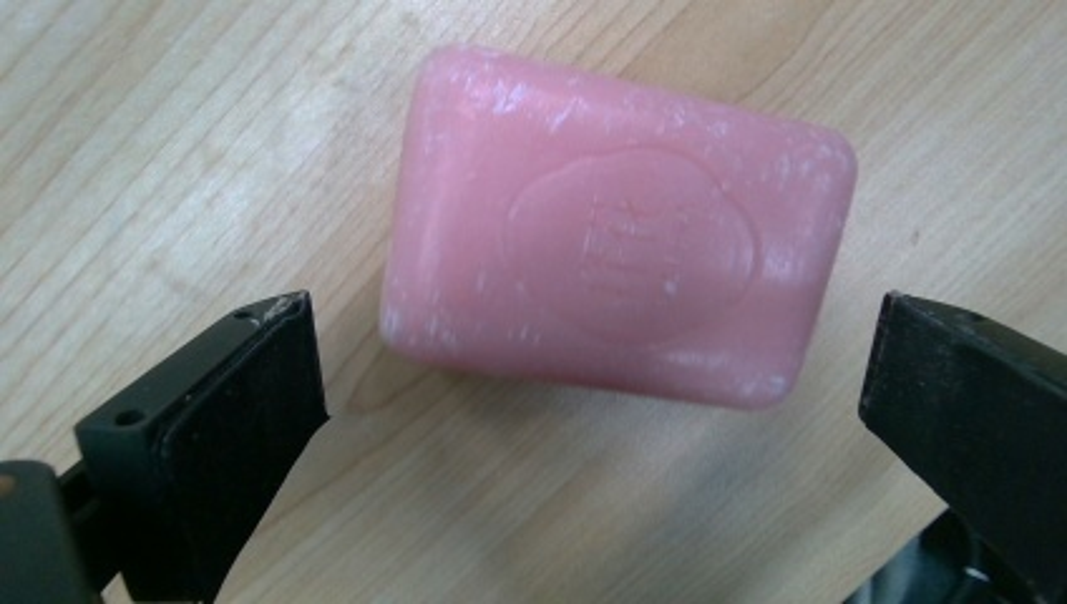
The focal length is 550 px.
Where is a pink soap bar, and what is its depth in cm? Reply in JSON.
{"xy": [620, 217], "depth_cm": 8.4}
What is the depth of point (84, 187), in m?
0.105
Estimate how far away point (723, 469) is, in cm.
13.1
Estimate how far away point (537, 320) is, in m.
0.085
